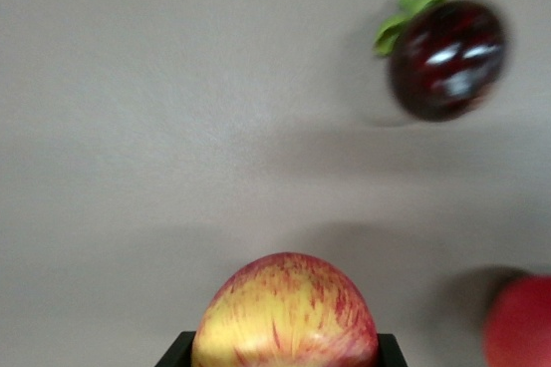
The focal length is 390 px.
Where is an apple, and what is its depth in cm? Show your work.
Pixel: (284, 357)
Edges: (192, 351), (378, 351)
Apparent span = 378 - 192 = 186 px
True span ≈ 6.6 cm
Distance = focal length · true span / apparent span = 390 · 6.6 / 186 = 13.8 cm
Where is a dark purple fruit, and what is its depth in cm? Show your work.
Pixel: (448, 55)
Edges: (404, 27), (489, 88)
Apparent span = √((489 - 404)² + (88 - 27)²) = 105 px
True span ≈ 5.2 cm
Distance = focal length · true span / apparent span = 390 · 5.2 / 105 = 19.3 cm
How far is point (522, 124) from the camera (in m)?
0.234
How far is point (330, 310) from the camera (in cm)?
13.4
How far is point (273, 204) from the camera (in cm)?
24.9
